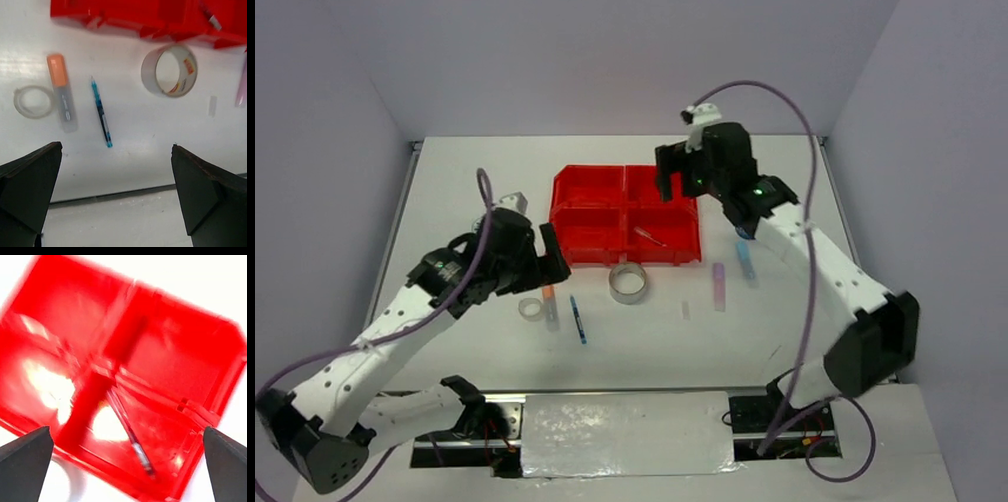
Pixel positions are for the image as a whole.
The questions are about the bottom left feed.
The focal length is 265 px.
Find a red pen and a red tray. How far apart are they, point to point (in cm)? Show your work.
Red pen: pixel (134, 442), depth ≈ 38.2 cm
Red tray: pixel (185, 354), depth ≈ 40.7 cm
Difference across the image ≈ 15.2 cm
Depth difference = 40.7 - 38.2 = 2.5 cm
Total distance = √(difference across the image² + depth difference²) = √(15.2² + 2.5²) = 15.4 cm
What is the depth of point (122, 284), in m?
0.35
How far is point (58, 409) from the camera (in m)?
0.33
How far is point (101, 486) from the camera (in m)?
0.38
